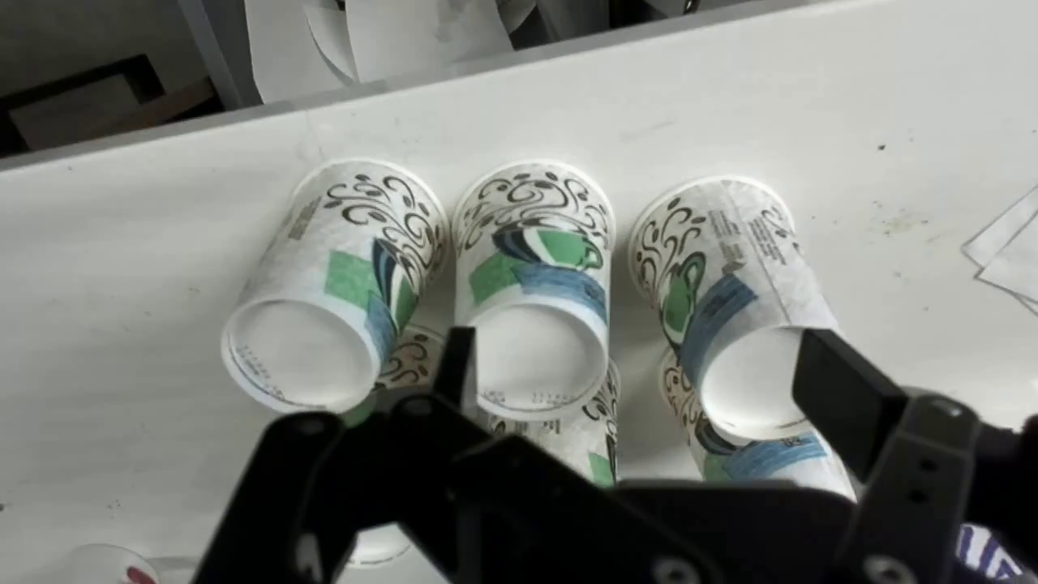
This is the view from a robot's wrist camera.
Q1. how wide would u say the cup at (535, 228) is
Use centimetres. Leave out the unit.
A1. 6.3

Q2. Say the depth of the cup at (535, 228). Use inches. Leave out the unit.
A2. 9.9

